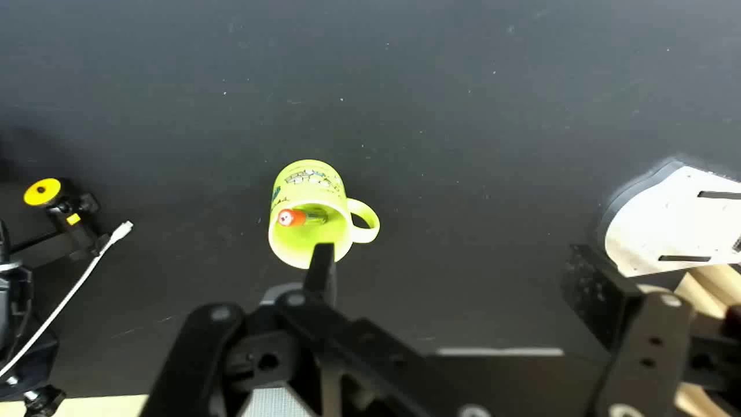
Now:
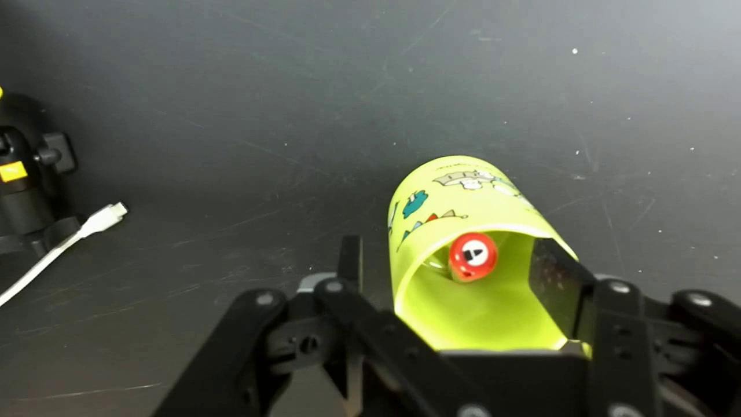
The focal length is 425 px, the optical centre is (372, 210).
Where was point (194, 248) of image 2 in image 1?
[174, 236]
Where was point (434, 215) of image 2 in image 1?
[280, 200]
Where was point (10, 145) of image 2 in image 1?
[69, 206]
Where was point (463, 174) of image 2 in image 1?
[297, 174]
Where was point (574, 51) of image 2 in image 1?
[342, 99]
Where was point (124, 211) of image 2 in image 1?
[131, 224]
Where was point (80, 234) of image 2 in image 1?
[111, 241]
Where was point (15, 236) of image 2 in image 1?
[82, 250]
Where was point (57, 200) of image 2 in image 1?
[96, 227]
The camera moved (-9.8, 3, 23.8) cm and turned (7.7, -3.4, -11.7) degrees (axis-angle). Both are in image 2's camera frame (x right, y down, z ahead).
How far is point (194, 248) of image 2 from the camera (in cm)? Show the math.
Same point in image 1: (174, 236)
Lens distortion: small
Without the rotation = (174, 236) rotated by (-7.7, 3.4, 11.7) degrees = (195, 254)
Shift in y = 254 - 248 = 6 px, too small to triangulate
Estimated depth: about 28.6 cm
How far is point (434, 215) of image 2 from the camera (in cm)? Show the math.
Same point in image 1: (280, 200)
Lens distortion: small
Without the rotation = (280, 200) rotated by (-7.7, 3.4, 11.7) degrees = (304, 241)
Shift in x = 304 - 434 = -130 px
Pixels from centre = 304 - 372 = -68 px
Depth = (focal length * move right - pixels from centre * move ahead) / shift = (425 * (-9.8) - (-68) * 23.8) / (-130) = (-4165 - (-1618.4)) / (-130) = -2546.6 / (-130) = 19.6 cm
